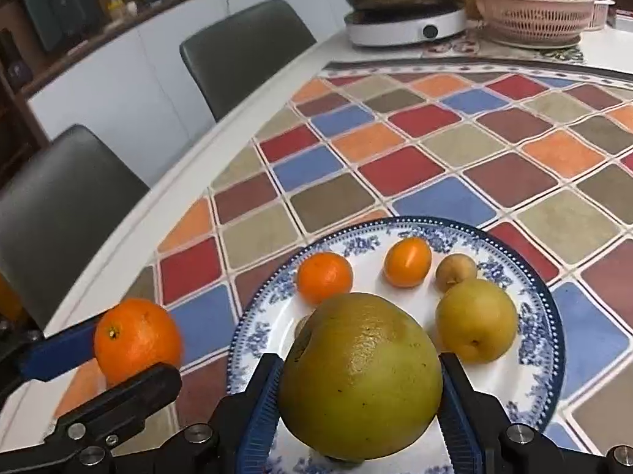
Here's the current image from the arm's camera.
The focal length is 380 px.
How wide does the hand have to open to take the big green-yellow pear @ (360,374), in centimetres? Best guess: 4.5cm.
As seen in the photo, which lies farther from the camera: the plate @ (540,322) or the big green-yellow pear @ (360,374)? The plate is farther.
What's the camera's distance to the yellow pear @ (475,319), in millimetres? Somewhere near 192mm.
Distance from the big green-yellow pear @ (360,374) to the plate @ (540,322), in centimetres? Around 16.4cm, point to point.
